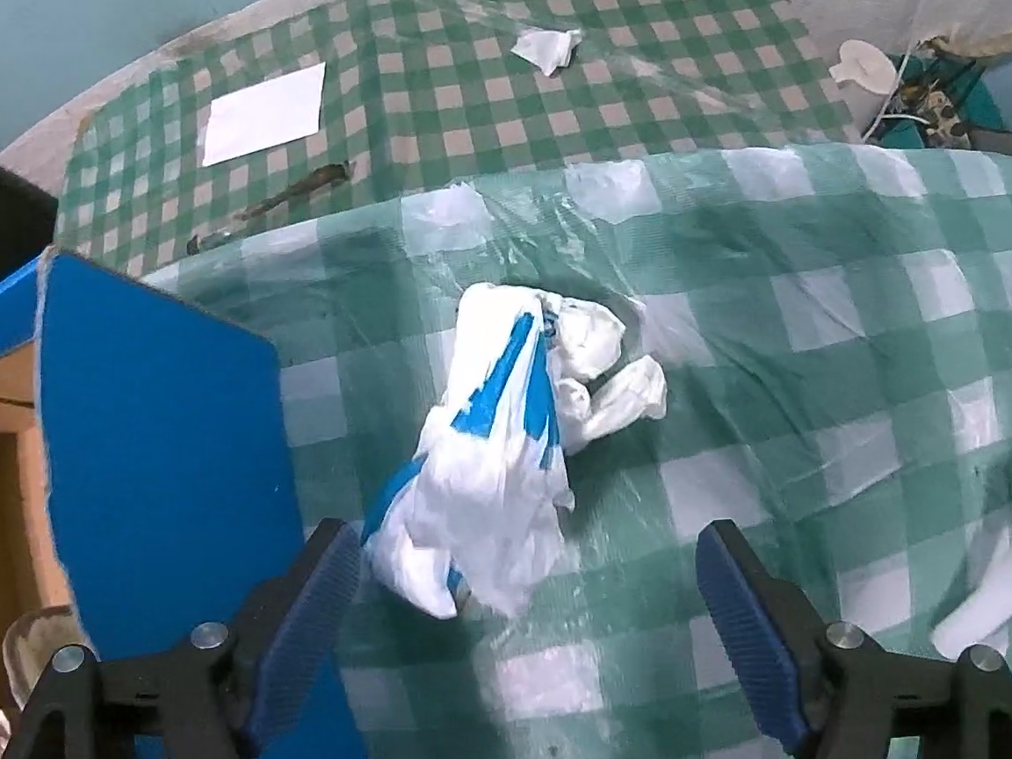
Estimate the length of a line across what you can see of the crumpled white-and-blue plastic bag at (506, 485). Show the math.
Real size ~ 10.4 cm
Endpoints: (450, 618), (587, 298)
Size in pixels = sqrt((587 - 450)**2 + (618 - 298)**2) = 348 px
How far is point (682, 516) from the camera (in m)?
0.176
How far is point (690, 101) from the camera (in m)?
0.560
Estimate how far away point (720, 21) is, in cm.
56.8
